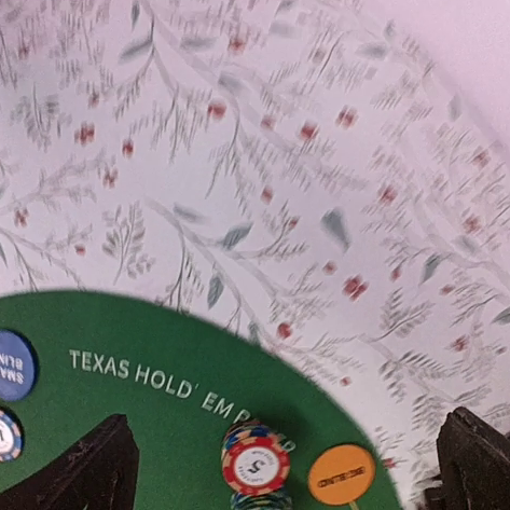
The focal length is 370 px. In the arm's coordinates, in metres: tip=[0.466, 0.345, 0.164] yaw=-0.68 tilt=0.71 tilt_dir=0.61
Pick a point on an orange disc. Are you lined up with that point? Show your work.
Orange disc: pixel (342, 474)
Going straight down, the gripper lands at: (236, 379)
Error right in the image: about 0.073 m
Error up in the image: about -0.076 m
Image right, in the arm's axes = (cos(yaw), sin(yaw)) = (cos(-0.68), sin(-0.68)) = (0.778, -0.629)
Image up, in the arm's axes = (-sin(yaw), cos(yaw)) = (0.629, 0.778)
Move = error right * image right + error up * image up = 0.073 * (0.778, -0.629) + (-0.076) * (0.629, 0.778) = (0.009, -0.105) m
Goal = tip + move = (0.466, 0.345) + (0.009, -0.105) = (0.475, 0.240) m
Length of the move = sqrt(0.009^2 + (-0.105)^2) = 0.105 m
Lined up (within 0.02 m)? 0.105 >= 0.02, so no
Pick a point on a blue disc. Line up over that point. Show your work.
Blue disc: pixel (7, 358)
Going straight down, the gripper lands at: (236, 379)
Error right in the image: about -0.163 m
Error up in the image: about 0.006 m
Image right, in the arm's axes = (cos(yaw), sin(yaw)) = (cos(-0.68), sin(-0.68)) = (0.778, -0.629)
Image up, in the arm's axes = (-sin(yaw), cos(yaw)) = (0.629, 0.778)
Move = error right * image right + error up * image up = -0.163 * (0.778, -0.629) + 0.006 * (0.629, 0.778) = (-0.123, 0.107) m
Goal = tip + move = (0.466, 0.345) + (-0.123, 0.107) = (0.343, 0.452) m
Length of the move = sqrt((-0.123)^2 + 0.107^2) = 0.163 m
Lined up before the move (within 0.02 m)? 0.163 >= 0.02, so no
